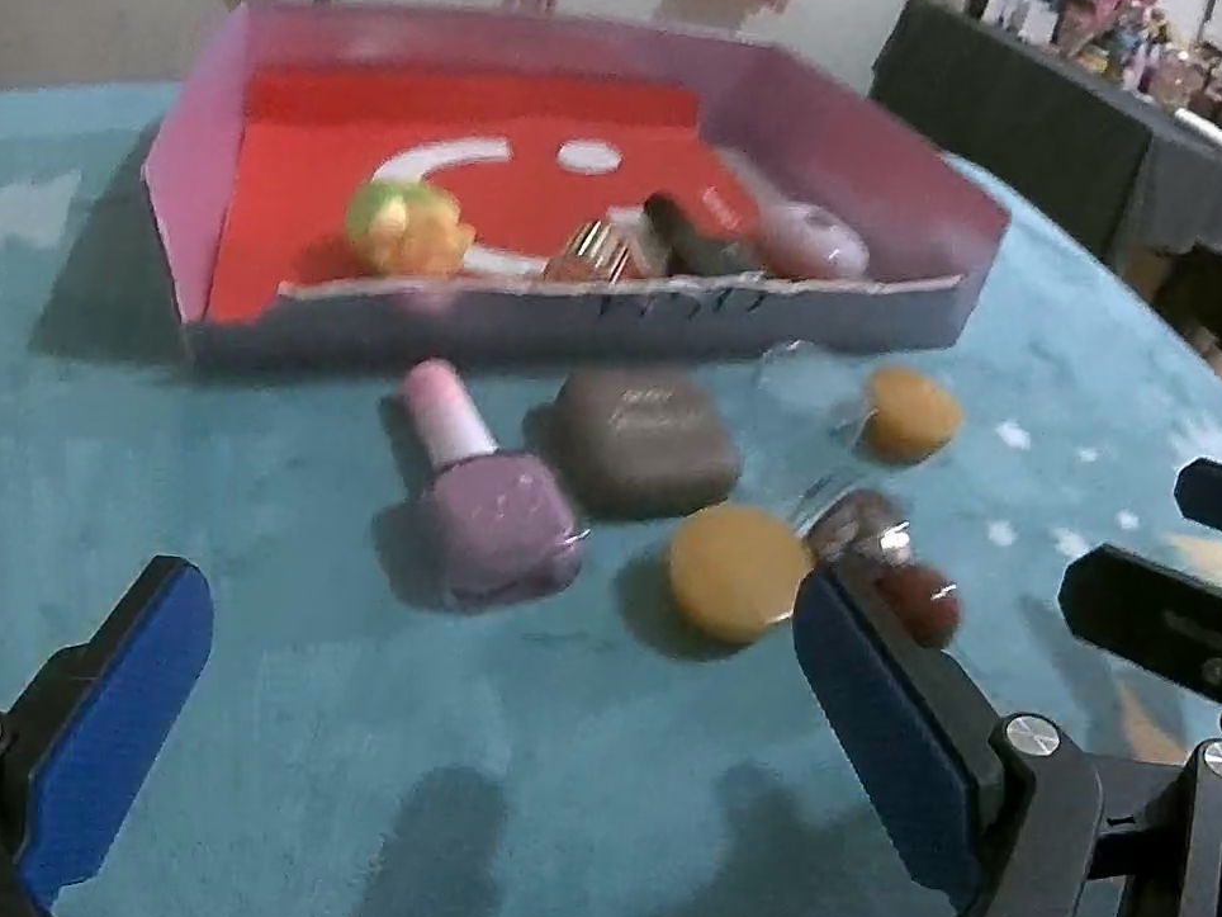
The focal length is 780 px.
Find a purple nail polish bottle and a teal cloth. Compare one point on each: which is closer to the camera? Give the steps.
Purple nail polish bottle: at (507, 537), depth ≈ 18.0 cm
Teal cloth: at (550, 892), depth ≈ 12.7 cm
Comparison: 12.7 < 18.0
Answer: teal cloth
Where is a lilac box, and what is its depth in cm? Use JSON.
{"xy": [796, 136], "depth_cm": 41.6}
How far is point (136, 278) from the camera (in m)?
0.274
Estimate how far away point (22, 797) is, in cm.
5.8
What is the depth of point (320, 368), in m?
0.244
